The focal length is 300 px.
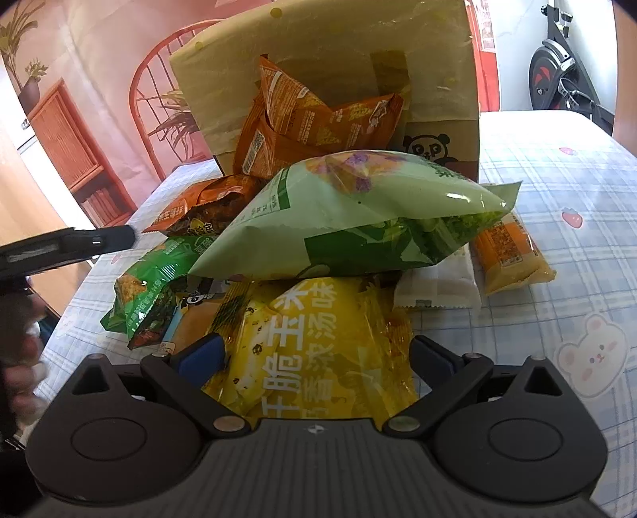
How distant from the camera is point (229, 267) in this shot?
0.450ft

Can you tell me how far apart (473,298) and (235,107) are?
27.4 cm

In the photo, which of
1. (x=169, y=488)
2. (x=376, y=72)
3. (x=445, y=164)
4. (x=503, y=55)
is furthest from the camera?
(x=503, y=55)

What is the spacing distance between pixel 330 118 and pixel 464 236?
0.450ft

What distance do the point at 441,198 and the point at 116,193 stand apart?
0.840m

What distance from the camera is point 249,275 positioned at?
138 millimetres

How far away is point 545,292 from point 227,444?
220mm

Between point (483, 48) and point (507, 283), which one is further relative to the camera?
point (483, 48)

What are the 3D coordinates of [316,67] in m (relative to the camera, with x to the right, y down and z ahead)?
(0.000, -0.170, 0.216)

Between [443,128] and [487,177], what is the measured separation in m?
0.092

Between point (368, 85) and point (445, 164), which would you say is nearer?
point (368, 85)

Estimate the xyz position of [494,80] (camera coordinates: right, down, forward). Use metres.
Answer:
(0.437, -0.453, 0.526)

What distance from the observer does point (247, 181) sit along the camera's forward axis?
257 millimetres

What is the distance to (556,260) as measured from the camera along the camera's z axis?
0.181 m

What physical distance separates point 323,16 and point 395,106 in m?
0.097

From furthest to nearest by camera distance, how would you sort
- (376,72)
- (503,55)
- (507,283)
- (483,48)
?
(503,55), (483,48), (376,72), (507,283)

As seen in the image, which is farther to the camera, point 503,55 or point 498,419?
point 503,55

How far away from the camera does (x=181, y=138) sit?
614mm

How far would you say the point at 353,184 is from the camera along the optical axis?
4.96 inches

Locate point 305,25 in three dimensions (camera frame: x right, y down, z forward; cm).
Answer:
(-0.9, -19.7, 18.6)

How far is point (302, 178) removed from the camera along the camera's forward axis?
135 mm

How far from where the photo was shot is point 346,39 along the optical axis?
0.190 m

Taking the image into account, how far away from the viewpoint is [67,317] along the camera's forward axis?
348 mm
